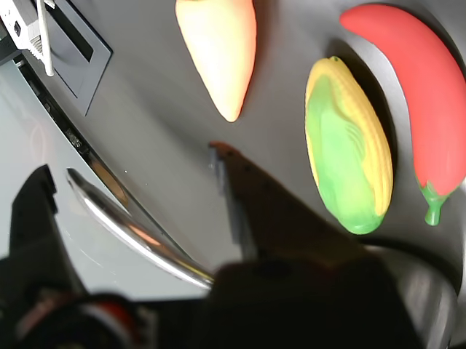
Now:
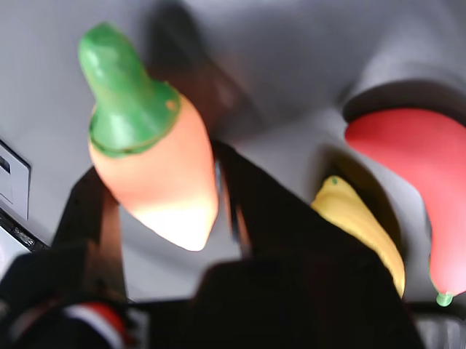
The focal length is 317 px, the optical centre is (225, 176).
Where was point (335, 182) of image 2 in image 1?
[336, 60]
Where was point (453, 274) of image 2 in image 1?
[430, 156]
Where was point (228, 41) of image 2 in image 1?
out of view
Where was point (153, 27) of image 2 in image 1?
out of view
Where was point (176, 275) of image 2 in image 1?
[204, 176]
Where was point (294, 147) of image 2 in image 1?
[310, 36]
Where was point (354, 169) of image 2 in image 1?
[351, 57]
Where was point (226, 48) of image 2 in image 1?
out of view
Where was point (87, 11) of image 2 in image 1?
out of view
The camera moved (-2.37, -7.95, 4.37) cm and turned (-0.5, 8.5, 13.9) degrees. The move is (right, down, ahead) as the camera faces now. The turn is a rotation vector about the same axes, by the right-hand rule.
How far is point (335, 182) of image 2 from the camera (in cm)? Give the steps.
Same point in image 1: (336, 60)
Lens distortion: too large to triangulate
Depth by eye: about 12.0 cm
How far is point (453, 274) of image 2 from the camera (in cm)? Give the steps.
Same point in image 1: (430, 156)
Lens distortion: too large to triangulate
Depth by eye: about 10.3 cm
